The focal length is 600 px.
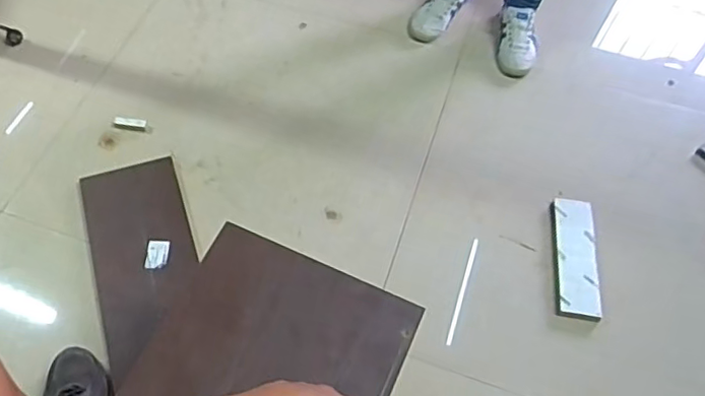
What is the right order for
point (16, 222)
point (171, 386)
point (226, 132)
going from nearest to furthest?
point (171, 386) → point (16, 222) → point (226, 132)

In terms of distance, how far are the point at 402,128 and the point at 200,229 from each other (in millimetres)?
517

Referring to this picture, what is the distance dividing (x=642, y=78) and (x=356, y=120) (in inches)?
29.10

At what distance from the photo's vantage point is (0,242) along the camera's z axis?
1.17 m

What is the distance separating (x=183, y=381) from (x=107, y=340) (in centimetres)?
40.5

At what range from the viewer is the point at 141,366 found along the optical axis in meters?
0.75

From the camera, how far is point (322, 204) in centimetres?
128.6

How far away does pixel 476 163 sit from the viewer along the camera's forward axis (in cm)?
132.5

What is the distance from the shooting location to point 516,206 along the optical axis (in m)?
1.35

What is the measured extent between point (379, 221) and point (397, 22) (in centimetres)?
58.2

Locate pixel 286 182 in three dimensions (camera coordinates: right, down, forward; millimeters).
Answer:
(-145, -33, 1308)

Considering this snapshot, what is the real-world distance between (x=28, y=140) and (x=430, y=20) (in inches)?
39.44

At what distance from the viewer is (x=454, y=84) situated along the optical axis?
4.897 feet

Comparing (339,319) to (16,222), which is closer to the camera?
(339,319)

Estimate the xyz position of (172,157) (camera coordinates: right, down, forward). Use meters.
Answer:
(-0.400, -0.088, 1.304)

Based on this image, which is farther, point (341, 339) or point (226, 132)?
point (226, 132)

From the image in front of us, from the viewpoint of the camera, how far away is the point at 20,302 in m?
1.11

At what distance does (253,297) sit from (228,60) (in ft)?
2.85

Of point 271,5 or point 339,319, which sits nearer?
point 339,319

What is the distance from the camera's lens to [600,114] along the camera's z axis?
1560 mm

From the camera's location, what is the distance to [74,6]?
1.54 metres

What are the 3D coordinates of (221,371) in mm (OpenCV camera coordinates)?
(-165, 219, 740)

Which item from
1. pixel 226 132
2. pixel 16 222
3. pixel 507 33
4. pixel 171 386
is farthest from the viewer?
pixel 507 33
